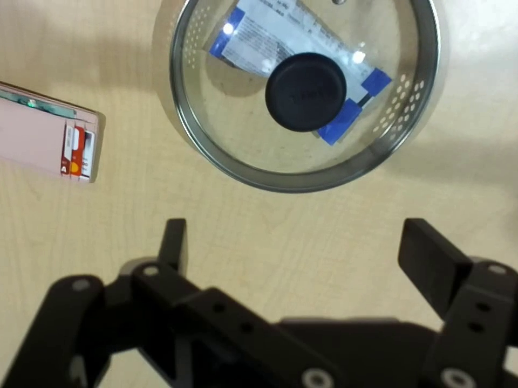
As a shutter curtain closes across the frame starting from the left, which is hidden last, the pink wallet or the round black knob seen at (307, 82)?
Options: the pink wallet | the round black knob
the round black knob

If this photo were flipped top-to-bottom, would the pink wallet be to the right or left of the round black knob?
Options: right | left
left

